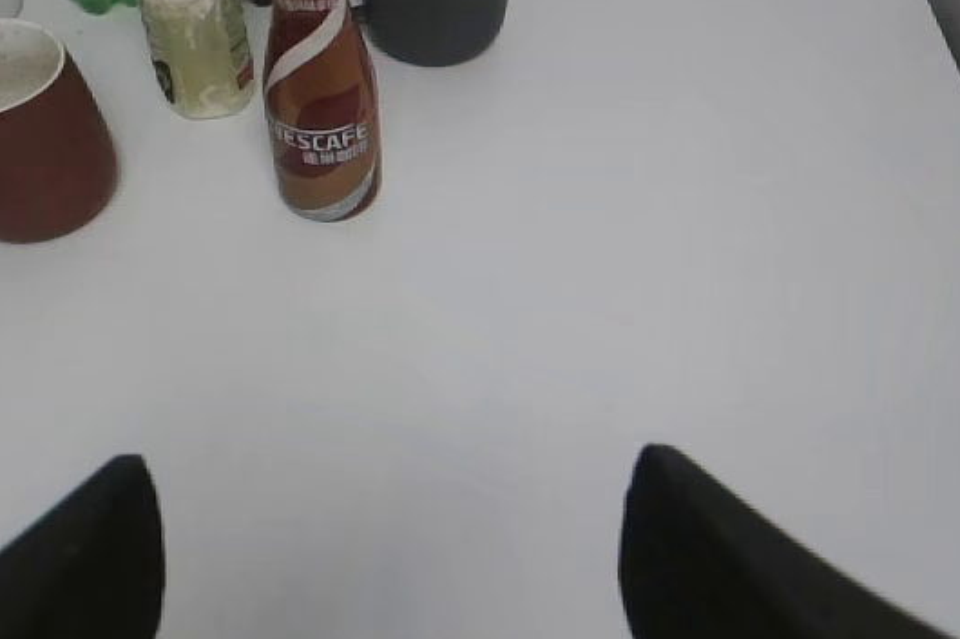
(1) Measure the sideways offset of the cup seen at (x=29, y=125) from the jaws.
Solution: Left: 163 mm
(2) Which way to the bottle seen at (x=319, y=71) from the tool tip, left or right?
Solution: Left
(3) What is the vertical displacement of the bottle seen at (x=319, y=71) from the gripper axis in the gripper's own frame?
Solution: Up: 16 mm
